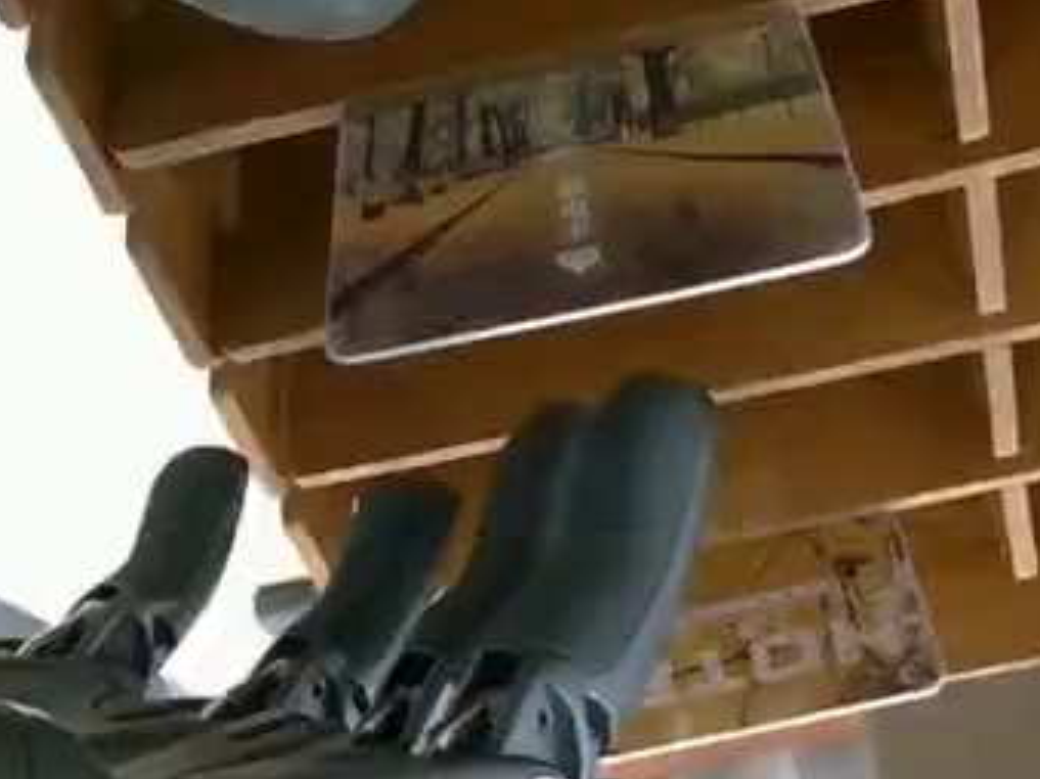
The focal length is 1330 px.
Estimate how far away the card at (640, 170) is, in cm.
13.5
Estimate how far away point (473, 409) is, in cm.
18.7
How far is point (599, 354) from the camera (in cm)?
18.5
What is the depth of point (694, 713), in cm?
17.6
